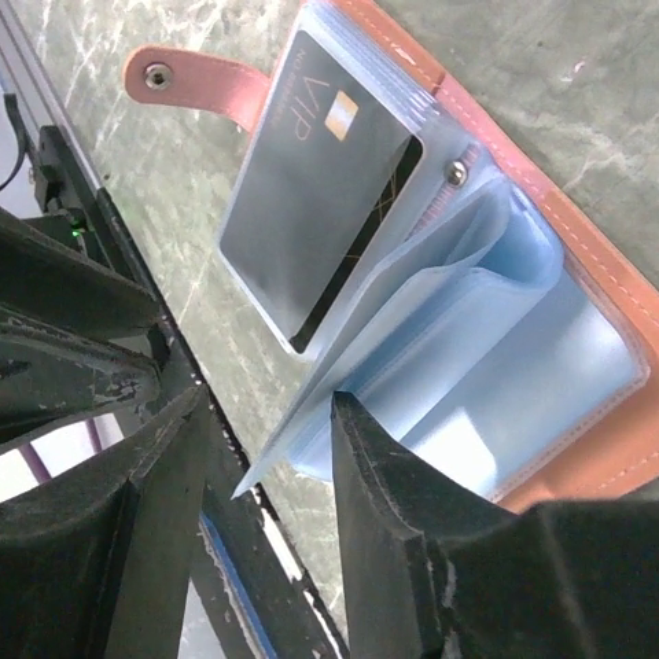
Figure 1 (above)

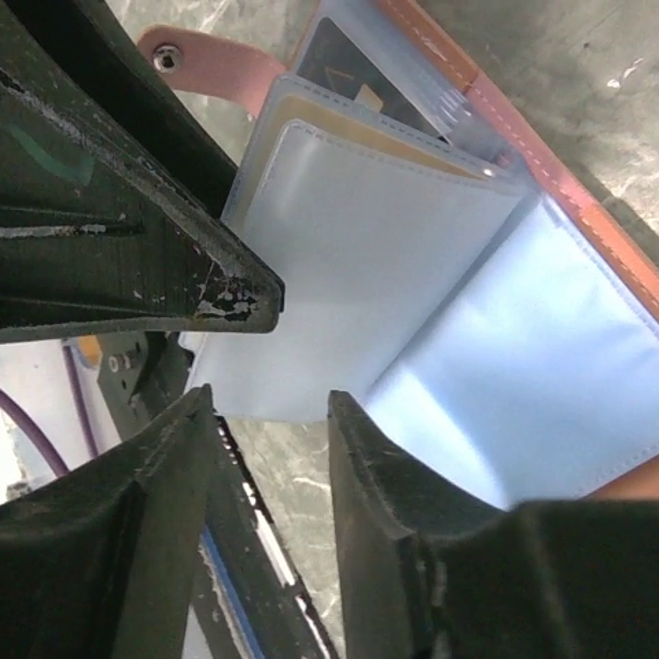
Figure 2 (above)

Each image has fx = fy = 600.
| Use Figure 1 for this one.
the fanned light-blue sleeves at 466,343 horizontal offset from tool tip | Right by 1.9 inches. |
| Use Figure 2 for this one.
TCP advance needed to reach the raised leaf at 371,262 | 0.8 inches. |
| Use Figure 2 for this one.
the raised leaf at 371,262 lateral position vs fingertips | Right by 1.0 inches. |
